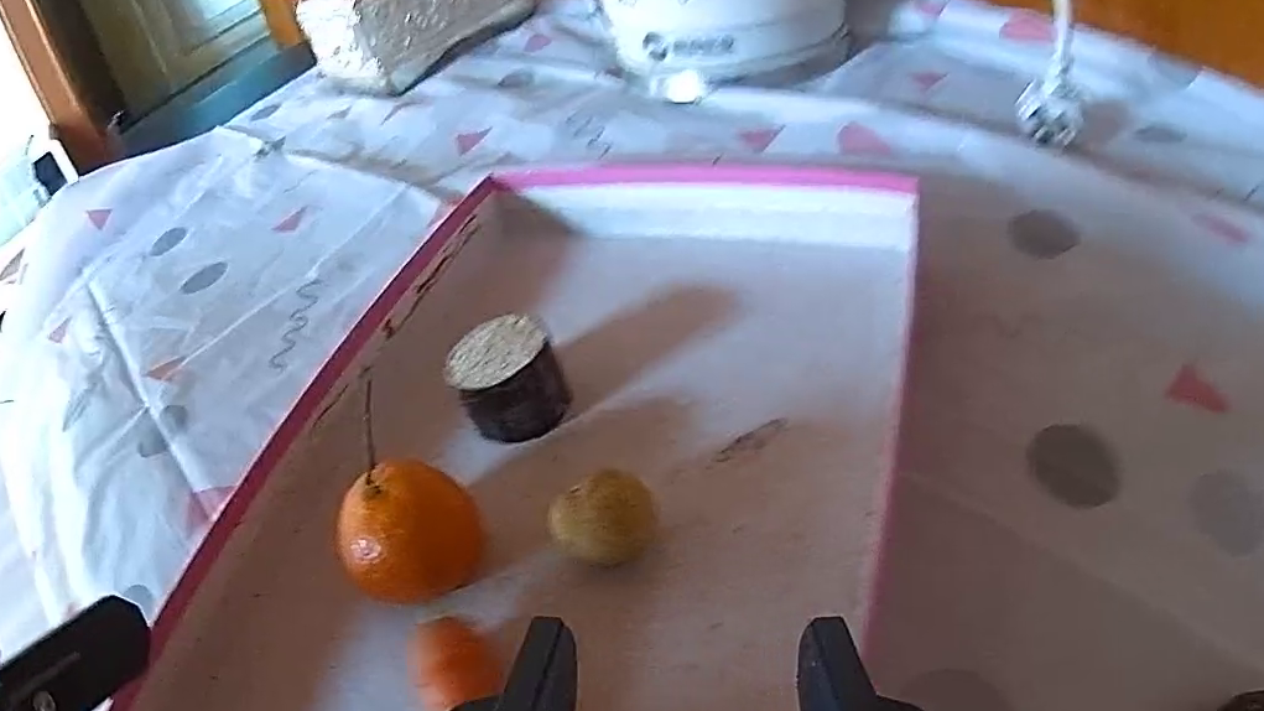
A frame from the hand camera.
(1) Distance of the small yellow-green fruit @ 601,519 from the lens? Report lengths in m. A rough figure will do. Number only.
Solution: 0.19
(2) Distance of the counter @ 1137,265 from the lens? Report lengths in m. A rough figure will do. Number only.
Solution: 0.26
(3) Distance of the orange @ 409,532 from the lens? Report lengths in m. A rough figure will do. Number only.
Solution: 0.19
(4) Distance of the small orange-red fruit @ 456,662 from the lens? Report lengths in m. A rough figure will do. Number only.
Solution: 0.18
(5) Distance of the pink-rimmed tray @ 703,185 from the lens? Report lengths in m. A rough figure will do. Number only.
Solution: 0.29
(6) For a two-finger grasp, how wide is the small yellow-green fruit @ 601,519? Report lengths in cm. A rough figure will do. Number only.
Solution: 3
